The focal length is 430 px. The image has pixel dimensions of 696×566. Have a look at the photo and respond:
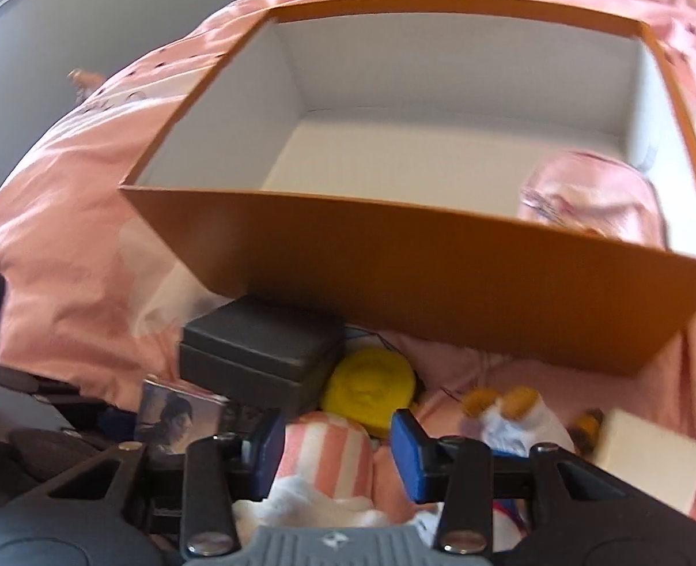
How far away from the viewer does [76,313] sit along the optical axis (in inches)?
9.87

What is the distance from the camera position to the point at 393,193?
320mm

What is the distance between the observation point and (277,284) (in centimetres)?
25.3

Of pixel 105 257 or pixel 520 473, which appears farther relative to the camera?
pixel 105 257

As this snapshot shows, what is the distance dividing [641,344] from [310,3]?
328 mm

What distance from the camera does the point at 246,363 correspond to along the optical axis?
9.14 inches

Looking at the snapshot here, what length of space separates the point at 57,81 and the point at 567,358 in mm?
1468

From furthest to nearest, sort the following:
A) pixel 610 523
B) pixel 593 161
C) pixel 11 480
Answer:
pixel 593 161, pixel 11 480, pixel 610 523

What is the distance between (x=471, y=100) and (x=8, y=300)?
39.7 cm

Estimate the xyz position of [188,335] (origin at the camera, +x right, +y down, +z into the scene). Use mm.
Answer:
(-92, 29, 238)

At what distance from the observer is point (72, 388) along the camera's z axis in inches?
9.03

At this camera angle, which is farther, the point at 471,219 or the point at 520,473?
the point at 471,219

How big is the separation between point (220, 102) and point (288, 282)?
144mm

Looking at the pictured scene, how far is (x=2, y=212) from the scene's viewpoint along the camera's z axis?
276 mm

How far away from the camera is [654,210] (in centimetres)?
19.8

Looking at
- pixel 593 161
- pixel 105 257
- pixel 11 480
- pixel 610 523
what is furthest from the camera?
pixel 105 257

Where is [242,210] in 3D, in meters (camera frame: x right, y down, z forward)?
(-0.049, -0.034, 0.196)

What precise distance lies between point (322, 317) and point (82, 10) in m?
1.443

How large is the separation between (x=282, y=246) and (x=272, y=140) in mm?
176

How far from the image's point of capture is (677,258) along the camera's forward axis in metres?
0.125

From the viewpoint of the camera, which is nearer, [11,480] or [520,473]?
[520,473]

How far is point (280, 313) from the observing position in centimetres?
25.7

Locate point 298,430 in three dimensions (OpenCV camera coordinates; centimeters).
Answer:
(-2.5, 7.3, 20.6)
